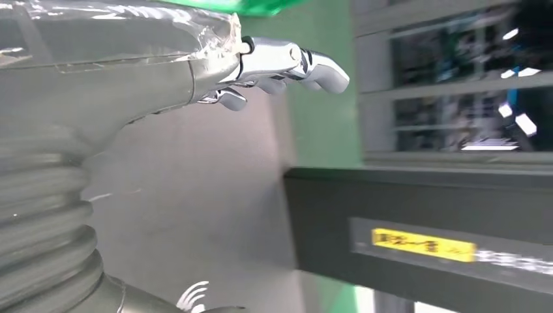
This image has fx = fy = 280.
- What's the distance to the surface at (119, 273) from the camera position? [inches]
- Approximately 8 in.
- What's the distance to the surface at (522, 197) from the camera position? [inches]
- Approximately 9 in.
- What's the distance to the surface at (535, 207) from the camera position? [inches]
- Approximately 9 in.
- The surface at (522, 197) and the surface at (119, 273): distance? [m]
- roughly 0.32 m
